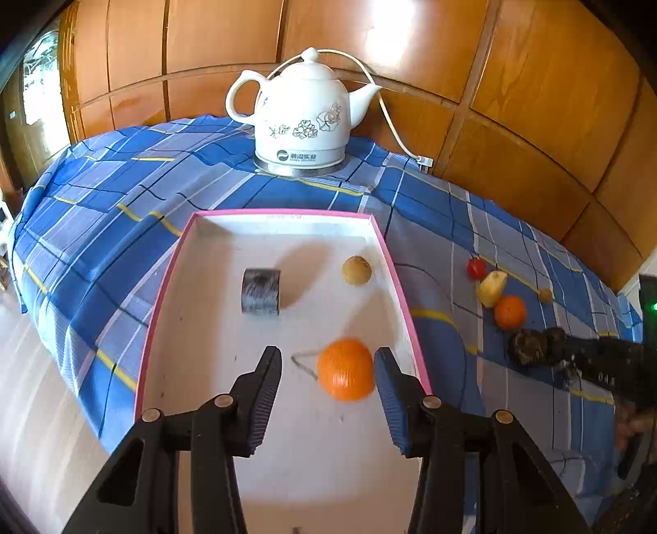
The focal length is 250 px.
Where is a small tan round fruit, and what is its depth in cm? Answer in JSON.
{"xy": [357, 271], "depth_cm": 21.3}
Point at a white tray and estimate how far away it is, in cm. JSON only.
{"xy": [327, 468], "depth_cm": 13.3}
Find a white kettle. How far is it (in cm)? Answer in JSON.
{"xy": [304, 117], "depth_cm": 27.8}
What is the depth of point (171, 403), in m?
0.140
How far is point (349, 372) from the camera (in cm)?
14.0
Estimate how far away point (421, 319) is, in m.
0.200
